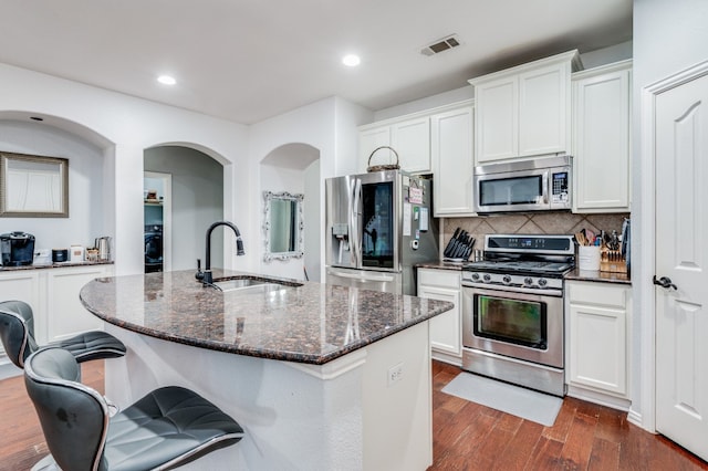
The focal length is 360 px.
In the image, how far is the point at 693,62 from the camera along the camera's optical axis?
197 cm

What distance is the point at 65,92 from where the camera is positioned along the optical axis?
3.43 metres

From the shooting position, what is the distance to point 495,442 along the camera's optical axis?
7.00 ft

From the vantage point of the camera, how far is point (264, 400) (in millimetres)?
1251

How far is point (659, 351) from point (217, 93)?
4.29 meters

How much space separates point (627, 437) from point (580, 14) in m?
2.73

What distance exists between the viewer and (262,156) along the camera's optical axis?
188 inches

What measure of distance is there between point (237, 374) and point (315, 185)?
16.2 feet

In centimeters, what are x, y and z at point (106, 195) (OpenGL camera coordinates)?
(-273, 45, -399)

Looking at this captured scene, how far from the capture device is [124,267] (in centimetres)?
385

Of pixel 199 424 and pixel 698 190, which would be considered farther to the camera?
pixel 698 190

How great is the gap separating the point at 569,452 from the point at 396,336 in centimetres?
140

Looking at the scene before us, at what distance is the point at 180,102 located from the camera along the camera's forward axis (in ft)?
13.3

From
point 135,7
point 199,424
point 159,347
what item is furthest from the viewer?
point 135,7

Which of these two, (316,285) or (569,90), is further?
(569,90)

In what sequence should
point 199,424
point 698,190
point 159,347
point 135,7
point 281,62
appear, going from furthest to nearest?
point 281,62, point 135,7, point 698,190, point 159,347, point 199,424

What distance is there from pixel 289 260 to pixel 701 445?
4.29 m

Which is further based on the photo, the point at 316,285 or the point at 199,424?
the point at 316,285

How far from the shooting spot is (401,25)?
2.59 meters

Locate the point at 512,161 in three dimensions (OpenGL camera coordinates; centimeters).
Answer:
(133, 61, -301)

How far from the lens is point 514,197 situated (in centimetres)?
304

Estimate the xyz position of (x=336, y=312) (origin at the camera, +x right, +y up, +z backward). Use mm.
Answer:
(-73, -327, -1533)

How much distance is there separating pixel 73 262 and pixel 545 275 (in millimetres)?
4379
